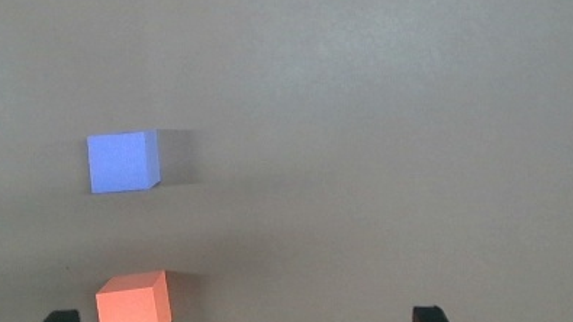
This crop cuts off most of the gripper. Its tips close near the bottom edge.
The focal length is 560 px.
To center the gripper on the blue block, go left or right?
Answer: Left
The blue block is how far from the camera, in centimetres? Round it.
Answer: About 58 cm
